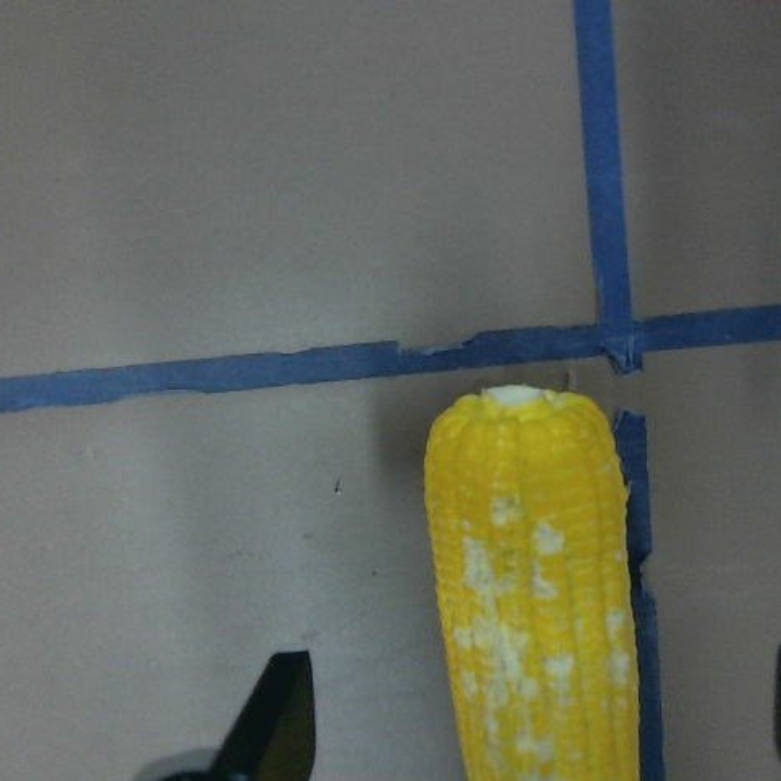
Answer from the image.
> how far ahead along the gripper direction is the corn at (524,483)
About 0.5 inches, forward only.
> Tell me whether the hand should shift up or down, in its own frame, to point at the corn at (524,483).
Shift up.
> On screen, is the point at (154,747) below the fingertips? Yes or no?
Yes.
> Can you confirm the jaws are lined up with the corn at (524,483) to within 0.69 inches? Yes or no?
no
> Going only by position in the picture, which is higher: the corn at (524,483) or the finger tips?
In the picture, the corn at (524,483) appears higher than the finger tips.
